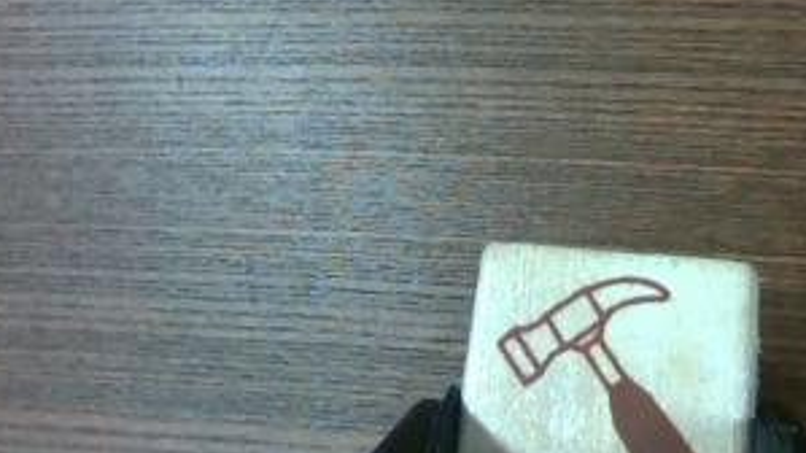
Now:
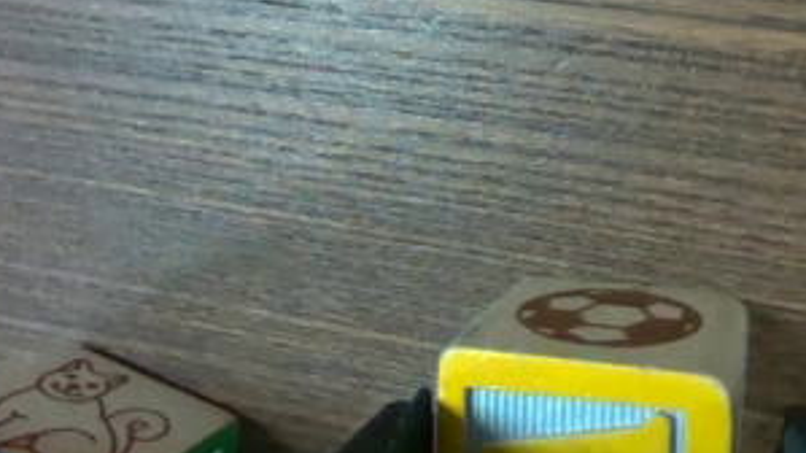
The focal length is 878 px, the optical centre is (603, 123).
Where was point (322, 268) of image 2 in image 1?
[788, 210]
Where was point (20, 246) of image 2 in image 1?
[493, 223]
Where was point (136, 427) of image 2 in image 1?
hidden
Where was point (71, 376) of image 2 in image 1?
hidden
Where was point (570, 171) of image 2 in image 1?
out of view
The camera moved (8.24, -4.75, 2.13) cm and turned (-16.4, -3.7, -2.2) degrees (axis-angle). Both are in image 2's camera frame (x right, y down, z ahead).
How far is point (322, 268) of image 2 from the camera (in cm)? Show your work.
Same point in image 1: (788, 210)
Lens distortion: small
Without the rotation = (788, 210) rotated by (16.4, 3.7, 2.2) degrees = (852, -36)
Shift in x = 852 − 322 = 530 px
Pixels from centre = 852 − 603 = 249 px
Depth = (focal length × move right − pixels from centre × move ahead) / shift = (878 × 8.24 − 249 × 2.13) / 530 = (7234.72 − 530.37) / 530 = 6704.35 / 530 = 12.6 cm
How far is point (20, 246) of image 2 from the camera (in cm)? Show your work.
Same point in image 1: (493, 223)
Lens distortion: small
Without the rotation = (493, 223) rotated by (16.4, 3.7, 2.2) degrees = (551, -33)
Shift in x = 551 − 20 = 531 px
Pixels from centre = 551 − 603 = -52 px
Depth = (focal length × move right − pixels from centre × move ahead) / shift = (878 × 8.24 − (-52) × 2.13) / 531 = (7234.72 − (-110.76)) / 531 = 7345.48 / 531 = 13.8 cm
